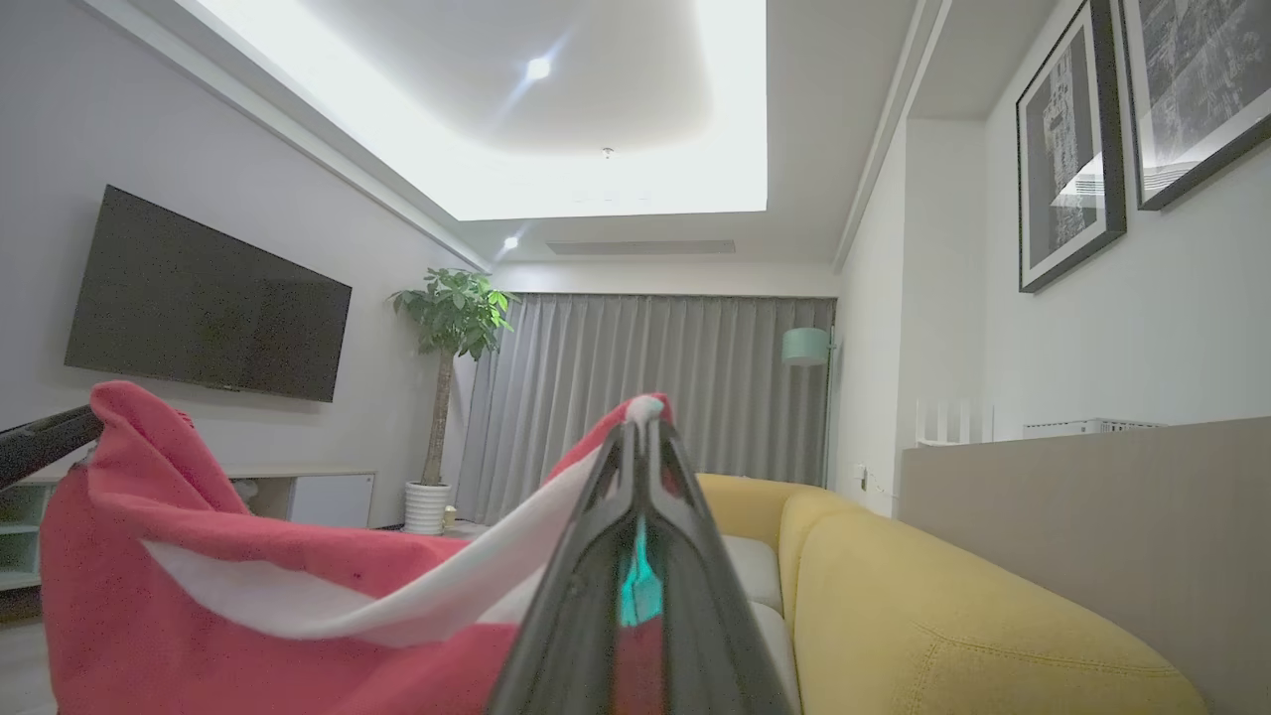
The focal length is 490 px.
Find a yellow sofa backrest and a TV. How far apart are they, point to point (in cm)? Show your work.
Yellow sofa backrest: pixel (933, 634), depth ≈ 49.5 cm
TV: pixel (201, 311), depth ≈ 221.1 cm
Difference across the image ≈ 241.7 cm
Depth difference = 221.1 − 49.5 = 171.6 cm
Straight-line distance = √(difference across the image² + depth difference²) = √(241.7² + 171.6²) = 296.4 cm
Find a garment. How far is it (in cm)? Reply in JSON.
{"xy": [170, 559], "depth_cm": 15.9}
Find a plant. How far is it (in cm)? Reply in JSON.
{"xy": [457, 311], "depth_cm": 360.2}
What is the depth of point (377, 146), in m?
2.96
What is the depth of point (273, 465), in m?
2.66
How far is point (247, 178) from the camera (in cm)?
244.1
